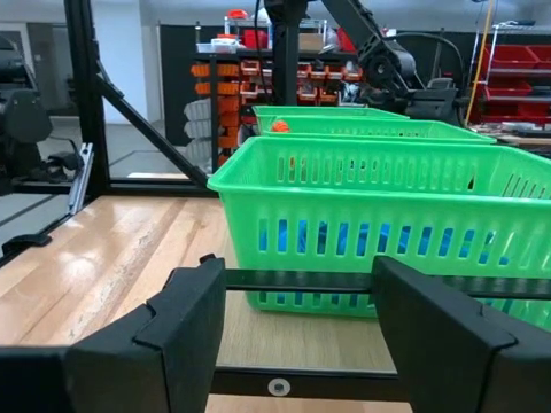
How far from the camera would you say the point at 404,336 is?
0.284 feet

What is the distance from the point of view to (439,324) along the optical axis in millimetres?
73

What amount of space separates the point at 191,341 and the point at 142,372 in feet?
0.067

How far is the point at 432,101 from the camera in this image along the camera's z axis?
52.4 cm

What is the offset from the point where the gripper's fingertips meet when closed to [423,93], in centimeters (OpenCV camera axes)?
(20.2, -17.9, 42.0)

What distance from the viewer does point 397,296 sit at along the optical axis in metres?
0.089

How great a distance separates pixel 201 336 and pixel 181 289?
11mm

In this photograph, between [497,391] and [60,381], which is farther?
[497,391]

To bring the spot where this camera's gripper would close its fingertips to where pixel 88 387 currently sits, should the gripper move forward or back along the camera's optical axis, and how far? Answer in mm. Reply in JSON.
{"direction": "back", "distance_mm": 72}

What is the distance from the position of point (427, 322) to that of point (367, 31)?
0.563 metres

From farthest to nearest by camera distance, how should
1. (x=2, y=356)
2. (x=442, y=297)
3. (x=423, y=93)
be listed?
(x=423, y=93)
(x=442, y=297)
(x=2, y=356)

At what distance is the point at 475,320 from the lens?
0.222 feet

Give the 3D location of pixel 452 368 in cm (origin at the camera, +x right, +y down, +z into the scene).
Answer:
(3.3, 3.0, 6.9)

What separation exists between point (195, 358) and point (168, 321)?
0.014 metres

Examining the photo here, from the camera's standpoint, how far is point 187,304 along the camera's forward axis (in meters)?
0.073

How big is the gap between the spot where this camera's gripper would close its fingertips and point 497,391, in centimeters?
5.9

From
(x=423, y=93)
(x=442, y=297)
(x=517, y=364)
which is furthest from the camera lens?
(x=423, y=93)

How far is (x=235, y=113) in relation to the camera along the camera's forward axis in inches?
103.83

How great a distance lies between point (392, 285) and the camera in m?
0.092

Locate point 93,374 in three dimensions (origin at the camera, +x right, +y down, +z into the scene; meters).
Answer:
(-0.019, 0.018, 0.038)

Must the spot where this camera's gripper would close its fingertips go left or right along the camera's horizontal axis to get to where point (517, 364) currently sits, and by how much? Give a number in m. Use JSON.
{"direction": "right", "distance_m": 0.029}

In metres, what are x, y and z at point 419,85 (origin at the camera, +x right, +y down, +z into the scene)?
(0.213, -0.180, 0.554)

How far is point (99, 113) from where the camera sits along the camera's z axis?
694 mm

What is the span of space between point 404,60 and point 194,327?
56.4 centimetres

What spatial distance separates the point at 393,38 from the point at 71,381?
62.3 centimetres

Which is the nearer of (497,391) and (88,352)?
(88,352)

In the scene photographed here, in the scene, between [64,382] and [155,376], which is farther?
[155,376]
